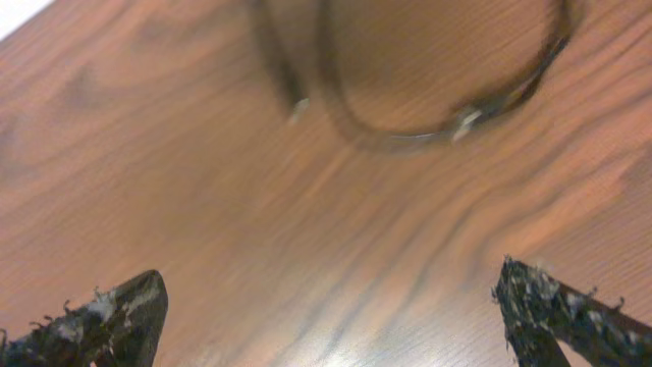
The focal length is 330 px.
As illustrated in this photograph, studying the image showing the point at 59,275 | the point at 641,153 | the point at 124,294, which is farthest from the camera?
the point at 59,275

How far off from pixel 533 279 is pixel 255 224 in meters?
0.188

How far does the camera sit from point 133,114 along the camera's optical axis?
9.92 inches

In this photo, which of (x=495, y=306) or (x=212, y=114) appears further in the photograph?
(x=212, y=114)

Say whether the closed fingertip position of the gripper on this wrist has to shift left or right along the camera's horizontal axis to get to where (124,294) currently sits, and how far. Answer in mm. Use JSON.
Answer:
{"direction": "left", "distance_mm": 48}

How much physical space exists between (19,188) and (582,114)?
41.9 cm

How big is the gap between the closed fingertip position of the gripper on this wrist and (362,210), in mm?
140

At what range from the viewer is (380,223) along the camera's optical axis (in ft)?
0.754

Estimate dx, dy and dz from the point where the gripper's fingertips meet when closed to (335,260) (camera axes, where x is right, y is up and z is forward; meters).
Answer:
(0.009, -0.020, 0.138)

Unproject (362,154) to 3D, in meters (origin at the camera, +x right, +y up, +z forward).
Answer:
(0.027, 0.019, 0.232)

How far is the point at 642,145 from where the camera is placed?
0.213 metres

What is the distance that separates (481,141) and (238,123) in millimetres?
171

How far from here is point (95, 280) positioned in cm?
25.2

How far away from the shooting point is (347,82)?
0.770 feet

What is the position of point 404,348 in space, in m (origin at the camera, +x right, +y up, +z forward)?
(0.056, -0.114, 0.226)

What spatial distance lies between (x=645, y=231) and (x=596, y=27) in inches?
5.42

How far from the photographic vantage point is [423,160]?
0.228m

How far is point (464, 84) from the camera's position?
22.6cm

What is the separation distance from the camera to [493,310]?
0.220 m

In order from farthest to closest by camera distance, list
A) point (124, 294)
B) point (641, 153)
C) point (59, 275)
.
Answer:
point (59, 275), point (641, 153), point (124, 294)

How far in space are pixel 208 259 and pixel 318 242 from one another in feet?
0.272

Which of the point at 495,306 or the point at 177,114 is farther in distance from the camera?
the point at 177,114

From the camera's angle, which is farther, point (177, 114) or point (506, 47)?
point (177, 114)

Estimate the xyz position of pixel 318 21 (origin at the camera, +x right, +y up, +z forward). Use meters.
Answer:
(-0.003, 0.116, 0.238)

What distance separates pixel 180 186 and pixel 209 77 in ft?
0.274

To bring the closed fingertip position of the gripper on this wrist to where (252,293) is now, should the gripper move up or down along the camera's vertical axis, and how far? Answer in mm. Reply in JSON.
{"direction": "down", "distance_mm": 45}

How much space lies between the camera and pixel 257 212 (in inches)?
9.43
